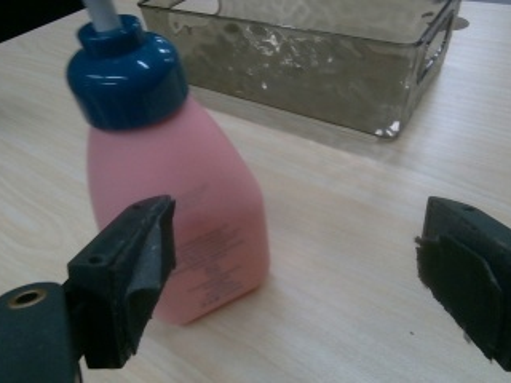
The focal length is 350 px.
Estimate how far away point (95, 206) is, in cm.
12.4
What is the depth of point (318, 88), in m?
0.272
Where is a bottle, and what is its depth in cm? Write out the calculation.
Pixel: (160, 152)
Opposite edges: (89, 194), (211, 119)
Size in the image = √((211 − 89)² + (194 − 119)²) = 143 px
True size ≈ 5.2 cm
Depth = focal length × true size ÷ size in the image = 350 × 5.2 ÷ 143 = 12.7 cm
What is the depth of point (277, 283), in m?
0.195
